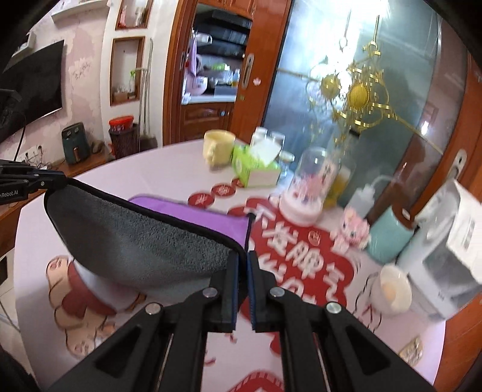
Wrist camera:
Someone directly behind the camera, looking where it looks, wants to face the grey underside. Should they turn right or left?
left
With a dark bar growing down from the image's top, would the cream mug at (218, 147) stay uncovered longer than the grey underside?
no
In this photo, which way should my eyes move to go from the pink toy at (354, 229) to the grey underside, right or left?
left
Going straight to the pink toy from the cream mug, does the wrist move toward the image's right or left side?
right
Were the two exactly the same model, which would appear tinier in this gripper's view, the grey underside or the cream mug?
the cream mug
